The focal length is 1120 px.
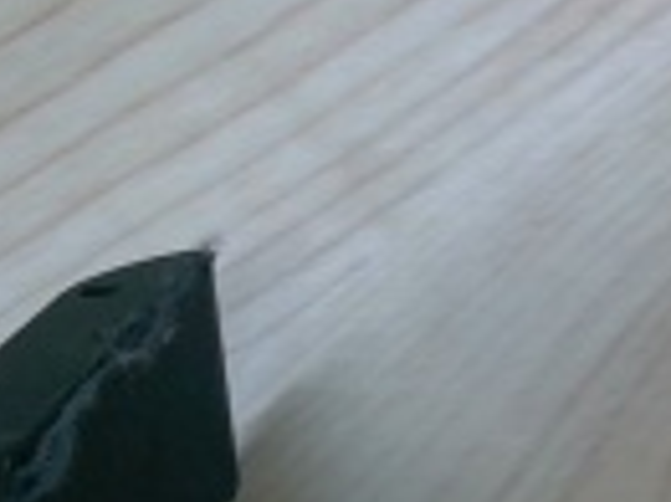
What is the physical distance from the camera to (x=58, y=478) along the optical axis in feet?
0.225

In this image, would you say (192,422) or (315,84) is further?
(315,84)

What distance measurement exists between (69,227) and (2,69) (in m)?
0.022

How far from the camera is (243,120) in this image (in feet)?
0.406

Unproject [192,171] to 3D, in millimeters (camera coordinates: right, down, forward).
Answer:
(-14, -8, 122)

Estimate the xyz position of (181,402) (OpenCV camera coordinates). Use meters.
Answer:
(-0.011, 0.011, 0.084)

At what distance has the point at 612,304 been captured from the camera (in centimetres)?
10.6

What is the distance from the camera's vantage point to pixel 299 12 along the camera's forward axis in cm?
12.9

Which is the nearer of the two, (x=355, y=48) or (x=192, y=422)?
(x=192, y=422)

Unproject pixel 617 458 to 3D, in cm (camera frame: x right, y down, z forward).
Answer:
(2.6, 1.9, 9.9)

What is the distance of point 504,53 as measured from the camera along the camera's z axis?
122 mm

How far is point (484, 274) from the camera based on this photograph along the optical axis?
4.34 inches

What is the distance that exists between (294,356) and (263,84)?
32mm

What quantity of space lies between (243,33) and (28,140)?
25 mm

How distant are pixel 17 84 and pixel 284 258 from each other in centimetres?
3.7

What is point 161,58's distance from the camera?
129 millimetres

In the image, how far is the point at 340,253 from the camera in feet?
0.374

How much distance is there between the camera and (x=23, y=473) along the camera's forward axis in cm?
6.6

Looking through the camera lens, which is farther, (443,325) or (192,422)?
(443,325)

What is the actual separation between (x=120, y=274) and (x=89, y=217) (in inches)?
1.27

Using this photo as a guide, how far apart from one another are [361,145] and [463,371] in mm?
28
